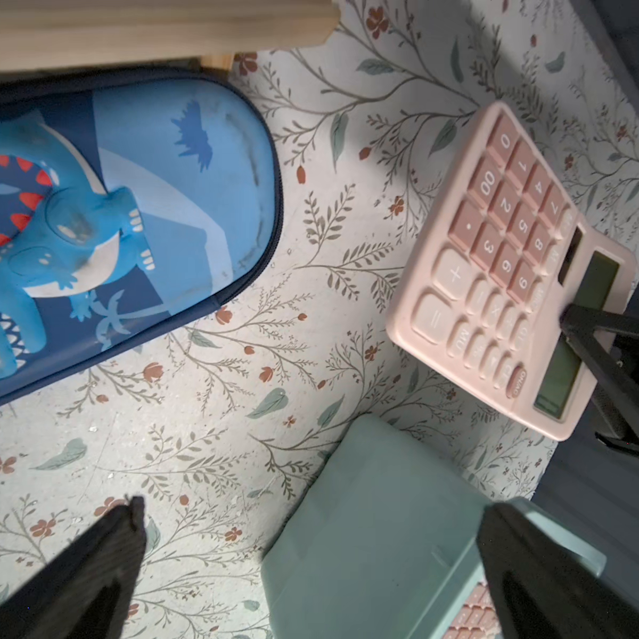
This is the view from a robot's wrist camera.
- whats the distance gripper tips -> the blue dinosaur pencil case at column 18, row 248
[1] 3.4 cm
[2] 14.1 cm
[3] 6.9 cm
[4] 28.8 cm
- 2
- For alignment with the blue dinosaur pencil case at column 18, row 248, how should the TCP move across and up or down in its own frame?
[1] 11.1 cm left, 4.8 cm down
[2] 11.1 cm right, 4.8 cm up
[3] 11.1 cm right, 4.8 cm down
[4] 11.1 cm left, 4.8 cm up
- 4
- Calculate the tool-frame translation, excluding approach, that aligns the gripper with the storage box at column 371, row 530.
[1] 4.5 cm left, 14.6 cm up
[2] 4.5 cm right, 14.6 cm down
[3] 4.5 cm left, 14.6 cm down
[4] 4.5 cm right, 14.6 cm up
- 2
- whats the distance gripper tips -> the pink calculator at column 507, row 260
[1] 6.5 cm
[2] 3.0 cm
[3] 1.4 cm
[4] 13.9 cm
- 4
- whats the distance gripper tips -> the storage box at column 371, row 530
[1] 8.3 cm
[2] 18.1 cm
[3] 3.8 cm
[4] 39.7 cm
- 2
